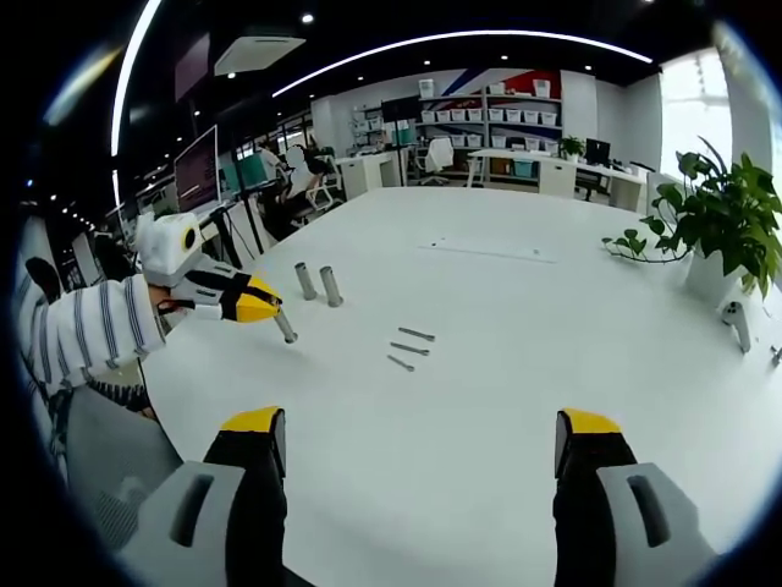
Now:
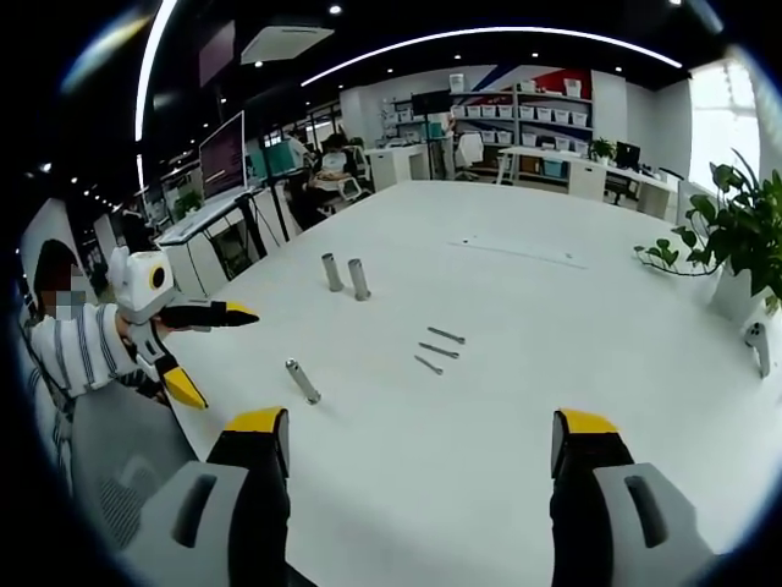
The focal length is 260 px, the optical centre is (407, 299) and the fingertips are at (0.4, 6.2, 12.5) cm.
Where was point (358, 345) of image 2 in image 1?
[332, 349]
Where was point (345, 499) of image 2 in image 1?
[335, 499]
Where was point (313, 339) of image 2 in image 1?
[288, 347]
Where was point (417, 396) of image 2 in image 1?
[390, 394]
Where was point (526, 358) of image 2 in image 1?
[496, 353]
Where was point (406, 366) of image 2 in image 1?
[378, 367]
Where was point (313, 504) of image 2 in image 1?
[307, 508]
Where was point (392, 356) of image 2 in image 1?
[366, 358]
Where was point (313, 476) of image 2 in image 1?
[304, 479]
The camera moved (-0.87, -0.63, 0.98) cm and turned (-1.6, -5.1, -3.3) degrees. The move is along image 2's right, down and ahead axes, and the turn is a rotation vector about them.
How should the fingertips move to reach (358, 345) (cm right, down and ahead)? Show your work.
Same point in image 1: (332, 349)
Lens distortion: small
Corrected for the turn = (332, 349) rotated by (1.6, 5.1, 3.3) degrees = (354, 337)
Shift in y = 337 - 345 = -8 px, too small to triangulate
Depth by eye ≈ 32.4 cm
Right of the camera ≈ -6.3 cm
Down from the camera ≈ 5.9 cm
Offset = (right, down, depth) - fingertips = (-6.3, 5.9, 32.4) - (0.4, 6.2, 12.5) = (-6.7, -0.3, 19.9) cm
Between the fingers? no
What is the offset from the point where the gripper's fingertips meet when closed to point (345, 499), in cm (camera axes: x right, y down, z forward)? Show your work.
Same point in image 1: (335, 499)
Lens distortion: large, but it mostly cancels out here
Corrected for the turn = (335, 499) rotated by (1.6, 5.1, 3.3) degrees = (350, 480)
Shift in y = 480 - 499 = -19 px
Pixels from centre = 480 - 299 = 181 px
Depth = (focal length · move down - pixels from centre · move ahead) / shift = (260 · (-0.63) - 181 · 0.98) / (-19) = (-163.8 - 177.38) / (-19) = -341.18 / (-19) = 18.0 cm
Right of the camera ≈ -5.7 cm
Down from the camera ≈ 18.3 cm
Offset = (right, down, depth) - fingertips = (-5.7, 18.3, 18.0) - (0.4, 6.2, 12.5) = (-6.1, 12.1, 5.5) cm
Between the fingers? no
